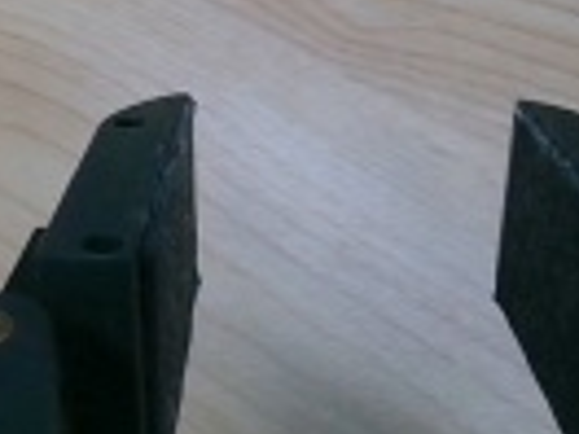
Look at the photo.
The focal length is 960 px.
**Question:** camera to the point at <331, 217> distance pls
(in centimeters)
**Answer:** 14.9

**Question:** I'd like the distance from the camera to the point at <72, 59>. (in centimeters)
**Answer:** 16.6

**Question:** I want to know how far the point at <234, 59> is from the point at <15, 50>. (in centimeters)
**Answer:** 4.0

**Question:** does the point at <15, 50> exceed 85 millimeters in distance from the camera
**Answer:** Yes

